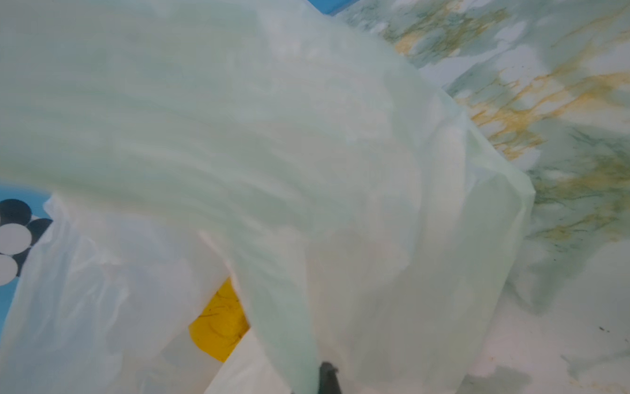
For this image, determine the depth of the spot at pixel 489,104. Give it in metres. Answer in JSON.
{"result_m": 0.237}
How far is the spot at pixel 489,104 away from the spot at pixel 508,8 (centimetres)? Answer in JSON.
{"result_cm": 8.1}
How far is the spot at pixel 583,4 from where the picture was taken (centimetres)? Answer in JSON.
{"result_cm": 21.3}
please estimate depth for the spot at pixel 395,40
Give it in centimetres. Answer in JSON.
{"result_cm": 33.9}
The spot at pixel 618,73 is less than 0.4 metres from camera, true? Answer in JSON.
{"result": true}
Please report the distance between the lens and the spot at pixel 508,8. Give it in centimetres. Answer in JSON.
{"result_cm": 25.3}
